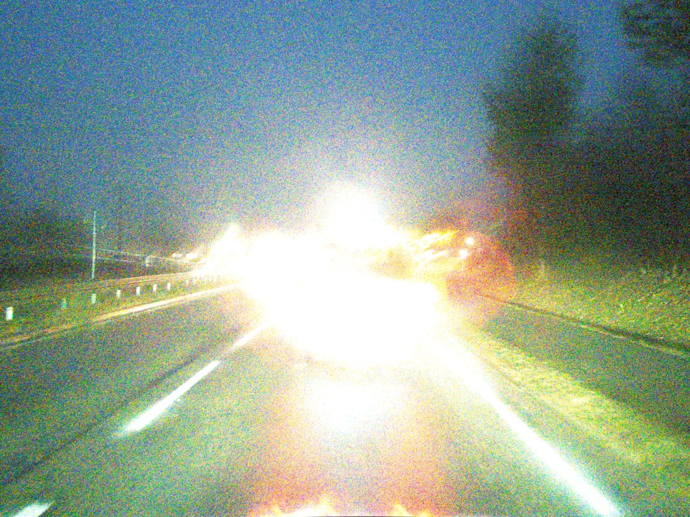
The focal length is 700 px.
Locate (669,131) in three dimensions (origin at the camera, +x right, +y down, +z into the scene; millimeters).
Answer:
(9473, -3537, 20110)

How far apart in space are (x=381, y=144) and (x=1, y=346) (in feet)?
24.9

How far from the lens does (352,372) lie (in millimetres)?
9161

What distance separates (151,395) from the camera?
7793 millimetres

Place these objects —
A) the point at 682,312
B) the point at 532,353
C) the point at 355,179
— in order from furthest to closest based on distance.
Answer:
the point at 682,312 → the point at 532,353 → the point at 355,179

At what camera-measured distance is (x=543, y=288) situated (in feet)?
84.2

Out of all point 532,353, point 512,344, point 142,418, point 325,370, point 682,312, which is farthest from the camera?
point 682,312

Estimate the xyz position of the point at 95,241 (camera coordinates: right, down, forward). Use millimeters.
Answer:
(-6689, -422, 18833)

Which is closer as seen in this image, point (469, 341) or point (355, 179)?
point (355, 179)

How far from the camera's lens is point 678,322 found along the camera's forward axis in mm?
14788

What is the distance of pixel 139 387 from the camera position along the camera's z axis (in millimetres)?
8269

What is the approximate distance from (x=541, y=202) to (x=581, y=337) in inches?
687

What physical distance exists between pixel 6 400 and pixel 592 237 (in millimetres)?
21693

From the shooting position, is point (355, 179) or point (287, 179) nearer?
point (287, 179)

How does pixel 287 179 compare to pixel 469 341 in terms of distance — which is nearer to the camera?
pixel 287 179

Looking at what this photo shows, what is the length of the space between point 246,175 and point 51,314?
32.2ft

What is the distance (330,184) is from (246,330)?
7186 millimetres

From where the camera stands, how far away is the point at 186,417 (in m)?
6.85

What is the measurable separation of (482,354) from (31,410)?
641 centimetres

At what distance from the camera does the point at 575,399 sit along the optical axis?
23.2ft

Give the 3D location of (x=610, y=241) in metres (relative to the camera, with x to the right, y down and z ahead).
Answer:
(8.52, -0.52, 22.23)

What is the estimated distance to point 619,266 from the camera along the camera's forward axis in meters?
21.8

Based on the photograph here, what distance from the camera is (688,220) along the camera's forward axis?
1654 centimetres
